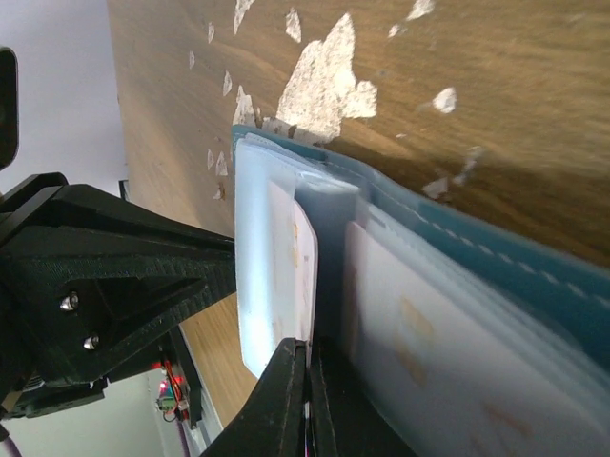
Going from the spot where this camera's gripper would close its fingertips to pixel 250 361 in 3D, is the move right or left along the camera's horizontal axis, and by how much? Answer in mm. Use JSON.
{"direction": "left", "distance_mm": 25}

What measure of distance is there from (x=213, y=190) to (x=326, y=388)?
0.14 m

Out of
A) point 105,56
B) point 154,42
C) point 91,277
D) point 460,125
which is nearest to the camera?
point 460,125

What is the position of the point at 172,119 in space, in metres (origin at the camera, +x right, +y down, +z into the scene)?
(-0.088, -0.073, 0.245)

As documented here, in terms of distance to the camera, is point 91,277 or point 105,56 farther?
point 105,56

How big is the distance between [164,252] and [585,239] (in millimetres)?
126

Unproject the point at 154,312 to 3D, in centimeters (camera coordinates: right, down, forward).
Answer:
(-6.2, 3.4, 15.2)

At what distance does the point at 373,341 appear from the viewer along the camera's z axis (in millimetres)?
87

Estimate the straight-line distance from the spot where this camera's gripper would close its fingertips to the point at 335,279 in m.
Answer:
0.02

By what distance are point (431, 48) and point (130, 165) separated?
49.2cm

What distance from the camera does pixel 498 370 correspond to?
0.06 metres

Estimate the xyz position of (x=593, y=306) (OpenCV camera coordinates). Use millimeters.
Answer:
(39, 10, 51)

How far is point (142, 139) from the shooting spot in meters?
0.37

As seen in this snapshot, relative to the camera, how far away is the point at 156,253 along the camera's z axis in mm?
136

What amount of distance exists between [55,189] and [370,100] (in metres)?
0.14

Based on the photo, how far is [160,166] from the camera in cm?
30.7

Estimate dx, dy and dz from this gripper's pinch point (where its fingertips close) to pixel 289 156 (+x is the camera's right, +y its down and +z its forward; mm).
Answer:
(-6, -55, 15)

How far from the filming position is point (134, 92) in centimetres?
36.1

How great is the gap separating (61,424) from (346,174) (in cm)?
97.9

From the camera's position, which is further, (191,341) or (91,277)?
(191,341)

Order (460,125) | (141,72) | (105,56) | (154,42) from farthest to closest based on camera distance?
1. (105,56)
2. (141,72)
3. (154,42)
4. (460,125)

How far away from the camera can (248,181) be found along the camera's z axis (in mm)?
132

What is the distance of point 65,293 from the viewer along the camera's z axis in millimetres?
130

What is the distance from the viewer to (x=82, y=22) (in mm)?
459

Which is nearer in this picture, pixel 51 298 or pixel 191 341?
pixel 51 298

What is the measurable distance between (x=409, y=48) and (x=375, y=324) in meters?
0.06

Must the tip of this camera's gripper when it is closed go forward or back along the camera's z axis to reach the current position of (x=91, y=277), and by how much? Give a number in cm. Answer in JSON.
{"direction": "forward", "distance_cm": 3.4}
